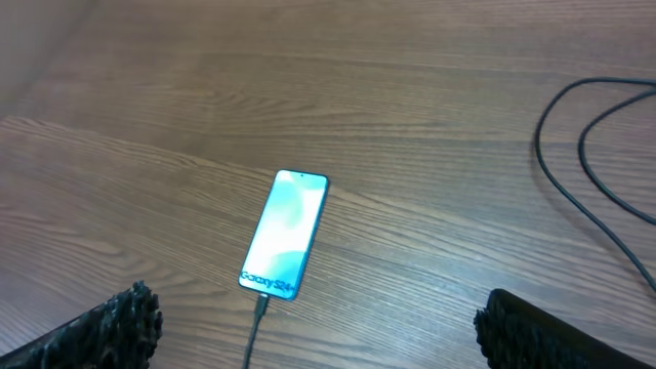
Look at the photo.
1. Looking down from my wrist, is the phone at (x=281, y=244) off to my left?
yes
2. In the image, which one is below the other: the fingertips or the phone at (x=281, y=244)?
the fingertips
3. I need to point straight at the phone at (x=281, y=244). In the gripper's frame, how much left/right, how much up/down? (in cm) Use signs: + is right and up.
-5.5, -16.5
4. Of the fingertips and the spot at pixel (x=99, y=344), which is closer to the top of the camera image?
the fingertips
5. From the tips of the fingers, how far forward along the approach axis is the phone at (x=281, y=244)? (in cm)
26.6
